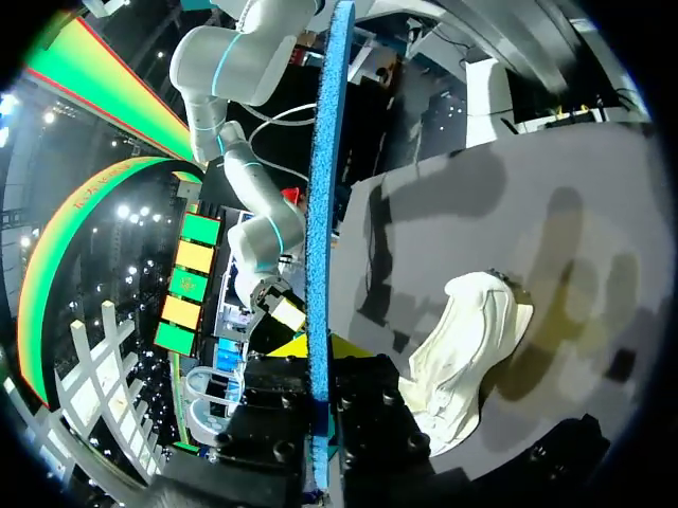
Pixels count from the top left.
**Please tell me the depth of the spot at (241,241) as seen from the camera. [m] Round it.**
Around 0.44 m.

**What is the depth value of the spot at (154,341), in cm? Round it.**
It's roughly 534 cm from the lens.

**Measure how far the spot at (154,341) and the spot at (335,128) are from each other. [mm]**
Just about 8441 mm.

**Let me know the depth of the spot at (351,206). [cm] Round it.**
95 cm from the camera.

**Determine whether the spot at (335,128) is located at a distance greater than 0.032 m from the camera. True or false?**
True

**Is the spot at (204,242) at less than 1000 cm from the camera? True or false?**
True

